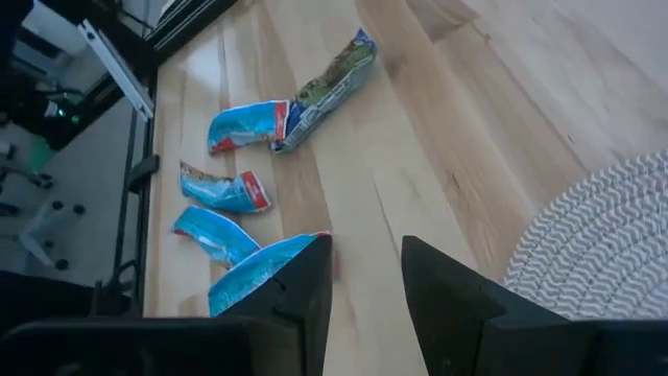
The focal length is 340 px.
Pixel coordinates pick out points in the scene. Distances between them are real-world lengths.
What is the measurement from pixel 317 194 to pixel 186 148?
22.0cm

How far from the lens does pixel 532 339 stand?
0.152ft

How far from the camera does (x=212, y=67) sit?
456 millimetres

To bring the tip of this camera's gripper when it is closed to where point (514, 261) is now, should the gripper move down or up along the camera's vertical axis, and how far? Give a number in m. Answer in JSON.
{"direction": "down", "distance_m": 0.020}

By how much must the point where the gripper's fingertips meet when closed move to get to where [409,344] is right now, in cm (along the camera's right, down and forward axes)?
(3.4, 7.3, 9.3)

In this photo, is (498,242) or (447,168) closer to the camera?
(498,242)

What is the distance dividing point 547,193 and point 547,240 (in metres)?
0.031

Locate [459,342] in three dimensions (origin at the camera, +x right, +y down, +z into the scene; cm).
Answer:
(2.5, 3.0, 6.7)

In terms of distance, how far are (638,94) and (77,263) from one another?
2.803m

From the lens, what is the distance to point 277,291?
68mm

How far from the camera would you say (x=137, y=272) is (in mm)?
371

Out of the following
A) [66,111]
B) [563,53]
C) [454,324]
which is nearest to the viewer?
[454,324]

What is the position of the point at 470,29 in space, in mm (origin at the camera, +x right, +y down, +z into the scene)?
(107, -128, 267)

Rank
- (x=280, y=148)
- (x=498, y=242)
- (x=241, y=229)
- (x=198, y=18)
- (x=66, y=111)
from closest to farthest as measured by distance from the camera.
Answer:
(x=498, y=242) → (x=241, y=229) → (x=280, y=148) → (x=198, y=18) → (x=66, y=111)

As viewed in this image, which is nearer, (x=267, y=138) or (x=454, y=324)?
(x=454, y=324)

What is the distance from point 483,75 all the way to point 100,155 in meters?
3.088

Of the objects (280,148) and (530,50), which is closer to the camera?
(530,50)

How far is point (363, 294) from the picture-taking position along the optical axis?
22.9 centimetres

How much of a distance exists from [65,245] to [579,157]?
3.031m

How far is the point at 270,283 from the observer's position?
0.237 feet

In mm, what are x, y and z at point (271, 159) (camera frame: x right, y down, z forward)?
(-62, -31, 328)

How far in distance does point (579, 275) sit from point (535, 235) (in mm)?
27

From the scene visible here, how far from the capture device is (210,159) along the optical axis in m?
0.380

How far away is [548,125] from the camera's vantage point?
0.210 meters

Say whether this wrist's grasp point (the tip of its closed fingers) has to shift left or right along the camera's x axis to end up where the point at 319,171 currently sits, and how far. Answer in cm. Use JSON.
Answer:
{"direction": "left", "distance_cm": 2.4}

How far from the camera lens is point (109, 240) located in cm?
211.3

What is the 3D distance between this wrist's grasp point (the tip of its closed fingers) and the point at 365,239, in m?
0.136
